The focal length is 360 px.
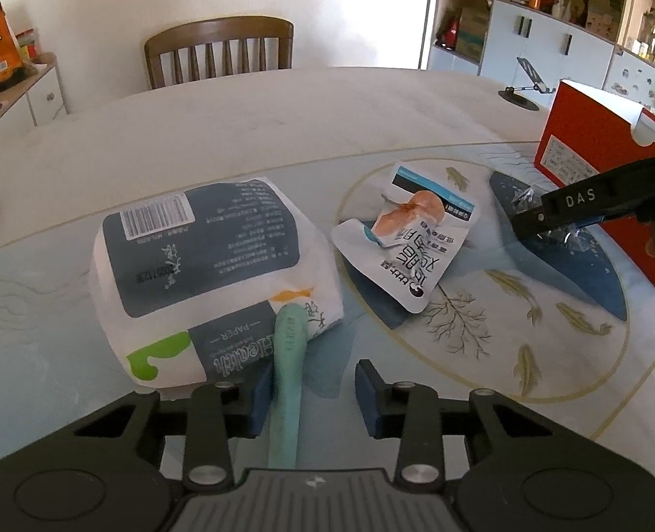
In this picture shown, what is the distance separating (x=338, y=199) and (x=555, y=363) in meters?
0.194

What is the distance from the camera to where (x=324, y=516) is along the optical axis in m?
0.047

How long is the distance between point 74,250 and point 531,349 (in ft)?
1.043

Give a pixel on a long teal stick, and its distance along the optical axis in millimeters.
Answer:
(286, 385), 143 millimeters

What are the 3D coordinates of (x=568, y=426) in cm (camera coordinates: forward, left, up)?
(15.4, -13.5, -8.6)

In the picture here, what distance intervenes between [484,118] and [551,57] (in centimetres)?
206.8

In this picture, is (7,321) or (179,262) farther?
(7,321)

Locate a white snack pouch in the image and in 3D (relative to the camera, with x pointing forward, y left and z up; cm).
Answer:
(408,248), at (21.9, -4.9, 1.1)

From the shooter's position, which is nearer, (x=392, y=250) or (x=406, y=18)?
(x=392, y=250)

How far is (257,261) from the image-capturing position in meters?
0.168

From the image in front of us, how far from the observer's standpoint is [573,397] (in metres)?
0.166

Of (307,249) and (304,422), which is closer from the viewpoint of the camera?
(304,422)

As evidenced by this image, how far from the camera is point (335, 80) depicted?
491 millimetres

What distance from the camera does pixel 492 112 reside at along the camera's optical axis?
47.8 centimetres

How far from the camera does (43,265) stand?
0.683 ft

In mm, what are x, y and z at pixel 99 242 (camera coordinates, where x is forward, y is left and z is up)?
(137, 100, 11)

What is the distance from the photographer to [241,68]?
103.2 cm

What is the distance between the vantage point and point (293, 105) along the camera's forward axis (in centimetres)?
40.8

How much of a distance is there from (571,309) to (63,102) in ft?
4.176

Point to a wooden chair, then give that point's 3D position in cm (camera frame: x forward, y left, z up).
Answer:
(219, 29), at (89.8, 31.8, 72.4)
